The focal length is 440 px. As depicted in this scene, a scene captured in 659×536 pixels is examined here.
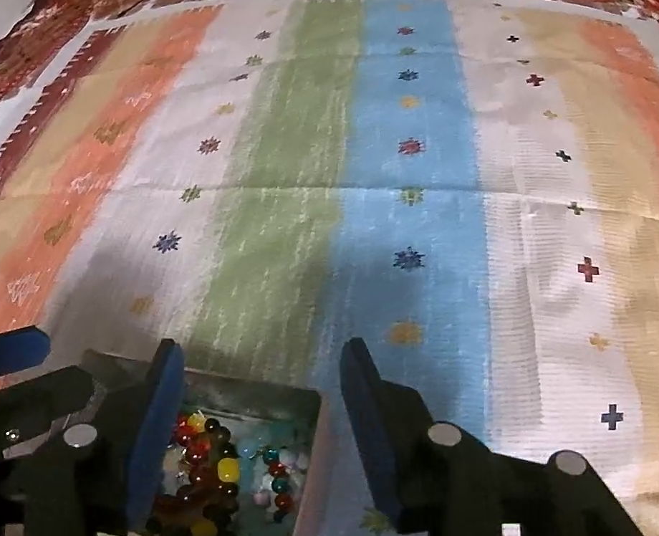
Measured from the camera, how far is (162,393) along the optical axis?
100mm

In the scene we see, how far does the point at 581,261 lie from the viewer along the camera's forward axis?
0.970 feet

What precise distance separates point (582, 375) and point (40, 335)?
302 millimetres

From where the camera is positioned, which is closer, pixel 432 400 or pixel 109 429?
pixel 109 429

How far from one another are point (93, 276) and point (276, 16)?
0.447 metres

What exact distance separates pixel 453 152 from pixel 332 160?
4.24 inches

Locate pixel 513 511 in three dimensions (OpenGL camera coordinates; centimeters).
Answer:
(3.8, -4.8, -7.2)

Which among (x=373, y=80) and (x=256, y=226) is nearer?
(x=256, y=226)

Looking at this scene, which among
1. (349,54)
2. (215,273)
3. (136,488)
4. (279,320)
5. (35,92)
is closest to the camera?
(136,488)

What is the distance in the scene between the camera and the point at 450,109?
1.303ft

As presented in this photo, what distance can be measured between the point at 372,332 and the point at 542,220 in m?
0.164

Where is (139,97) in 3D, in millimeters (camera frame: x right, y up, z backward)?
(-228, 208, -472)

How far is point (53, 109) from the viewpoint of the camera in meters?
0.497

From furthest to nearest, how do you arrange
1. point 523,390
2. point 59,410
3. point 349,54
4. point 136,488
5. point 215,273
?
point 349,54, point 215,273, point 523,390, point 59,410, point 136,488

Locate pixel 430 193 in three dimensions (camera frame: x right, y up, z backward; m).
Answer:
(0.082, 0.058, -0.341)

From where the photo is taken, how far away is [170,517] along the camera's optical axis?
0.207 meters

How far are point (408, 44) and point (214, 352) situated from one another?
1.362 ft

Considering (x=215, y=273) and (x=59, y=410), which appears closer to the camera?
(x=59, y=410)

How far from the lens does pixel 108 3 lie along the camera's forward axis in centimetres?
69.2

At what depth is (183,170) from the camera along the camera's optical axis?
0.389 m

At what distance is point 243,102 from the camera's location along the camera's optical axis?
1.439 ft

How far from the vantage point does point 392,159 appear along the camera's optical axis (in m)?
0.369

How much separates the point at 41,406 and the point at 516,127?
16.30 inches
